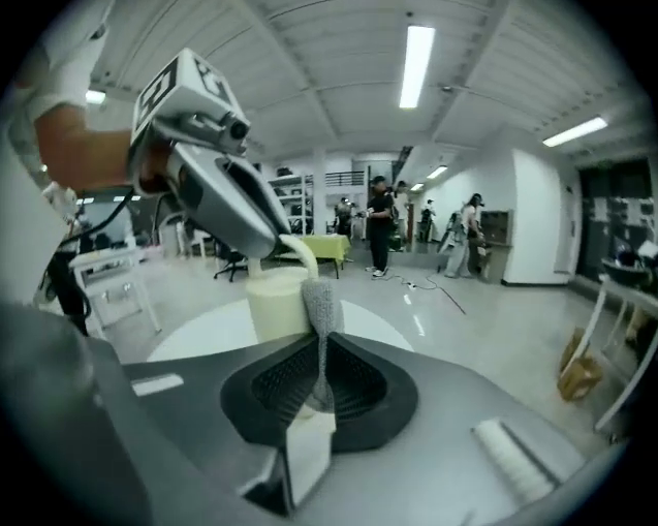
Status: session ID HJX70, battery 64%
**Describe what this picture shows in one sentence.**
A fisheye view from a gripper shows a grey cloth hanging at its jaws in front of a pale yellow container with a handle on a round white table, with another handheld gripper at the left and several people in the background.

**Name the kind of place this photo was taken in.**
It is a large indoor workspace with a white ceiling and strip lights.

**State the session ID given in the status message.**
HJX70

**I need to know which of point (x=371, y=272) and point (x=394, y=288) is farther from the camera.**
point (x=371, y=272)

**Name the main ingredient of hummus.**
Chickpeas

